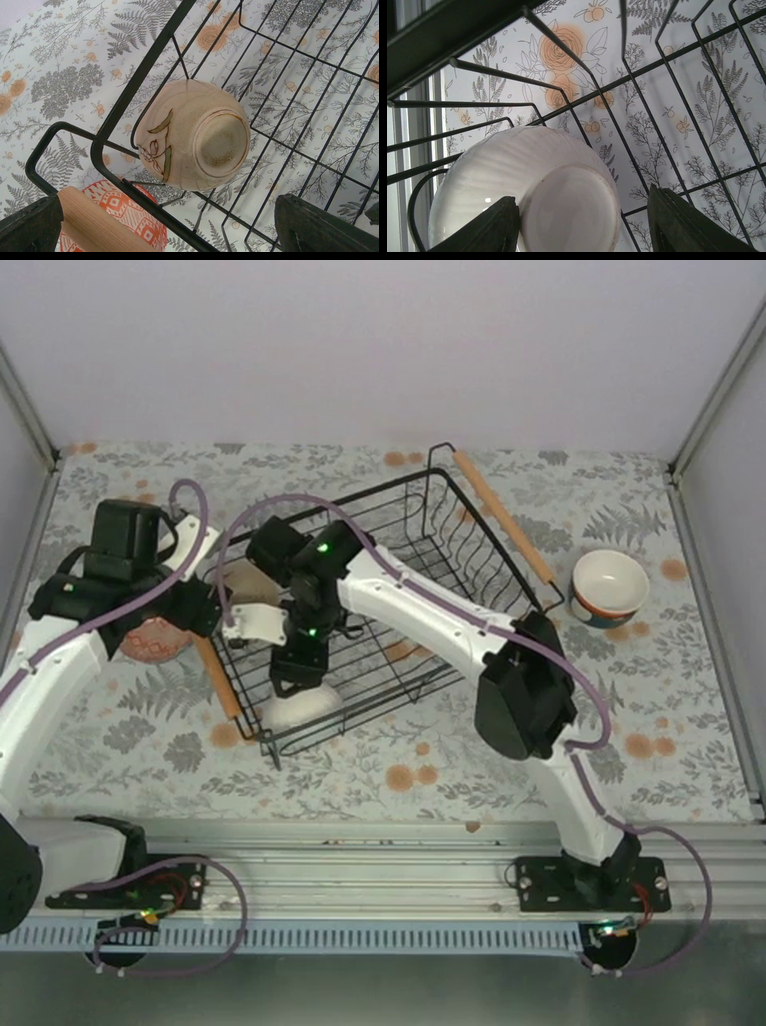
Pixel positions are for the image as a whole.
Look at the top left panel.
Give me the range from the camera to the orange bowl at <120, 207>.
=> 284 millimetres
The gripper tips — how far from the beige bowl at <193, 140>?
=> 102 millimetres
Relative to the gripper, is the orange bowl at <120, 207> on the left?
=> Yes
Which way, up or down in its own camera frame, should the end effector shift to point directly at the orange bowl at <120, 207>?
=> Down
